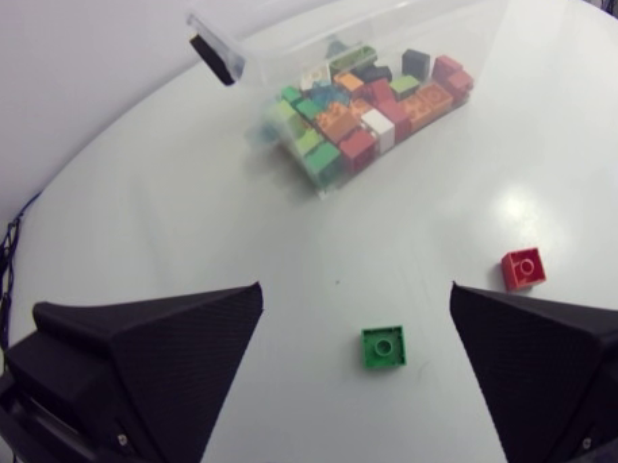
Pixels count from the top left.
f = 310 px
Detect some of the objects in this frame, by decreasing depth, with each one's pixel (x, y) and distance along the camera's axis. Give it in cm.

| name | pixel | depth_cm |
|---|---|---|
| orange toy brick | [440, 101] | 30.2 |
| orange toy brick | [460, 84] | 29.7 |
| orange toy brick | [418, 111] | 29.0 |
| orange toy brick | [357, 150] | 27.4 |
| green toy brick | [323, 164] | 26.1 |
| red toy brick | [392, 111] | 26.0 |
| red toy brick | [444, 66] | 24.8 |
| red toy brick | [521, 269] | 23.2 |
| orange toy brick | [357, 107] | 22.4 |
| orange toy brick | [337, 122] | 22.3 |
| green toy brick | [310, 139] | 22.3 |
| green toy brick | [382, 347] | 22.0 |
| red toy brick | [380, 89] | 22.0 |
| green toy brick | [306, 107] | 19.2 |
| orange toy brick | [348, 80] | 19.0 |
| green toy brick | [281, 115] | 18.4 |
| green toy brick | [364, 56] | 17.3 |

